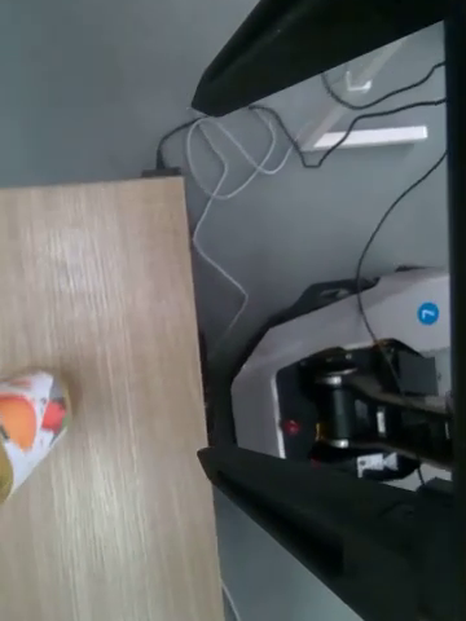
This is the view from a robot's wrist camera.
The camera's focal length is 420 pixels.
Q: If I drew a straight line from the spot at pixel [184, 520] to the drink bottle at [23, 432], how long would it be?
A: 178 millimetres
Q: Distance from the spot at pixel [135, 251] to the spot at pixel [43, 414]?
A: About 143 millimetres apart.
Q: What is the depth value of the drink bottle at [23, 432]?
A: About 262 millimetres from the camera.
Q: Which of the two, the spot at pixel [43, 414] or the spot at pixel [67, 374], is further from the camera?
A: The spot at pixel [67, 374] is deeper.
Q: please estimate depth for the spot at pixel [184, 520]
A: That's 373 millimetres.
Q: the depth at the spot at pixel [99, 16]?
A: Close to 1014 millimetres.
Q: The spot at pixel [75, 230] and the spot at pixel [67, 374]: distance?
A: The distance is about 119 millimetres.
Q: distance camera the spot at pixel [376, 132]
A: Roughly 1068 millimetres from the viewpoint.
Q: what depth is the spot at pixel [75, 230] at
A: Roughly 345 millimetres from the viewpoint.
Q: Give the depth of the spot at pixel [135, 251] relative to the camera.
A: That's 351 millimetres.
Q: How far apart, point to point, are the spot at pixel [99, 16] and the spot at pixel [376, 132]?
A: roughly 728 millimetres
